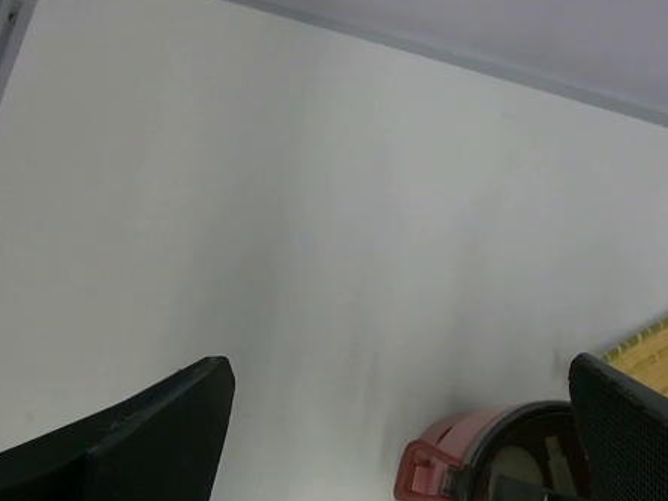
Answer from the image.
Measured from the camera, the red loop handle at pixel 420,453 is 37 centimetres away.
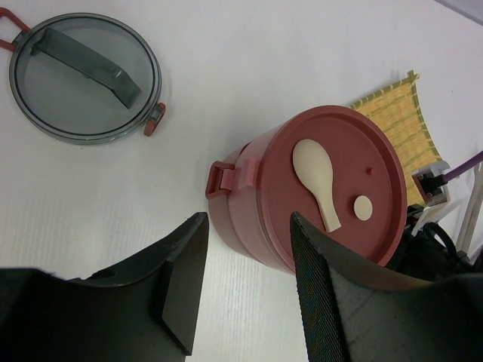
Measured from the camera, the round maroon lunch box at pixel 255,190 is 21 centimetres away.
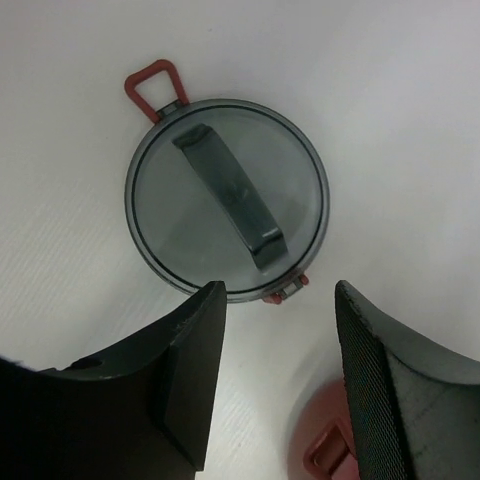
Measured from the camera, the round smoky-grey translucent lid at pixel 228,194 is 24 centimetres away.
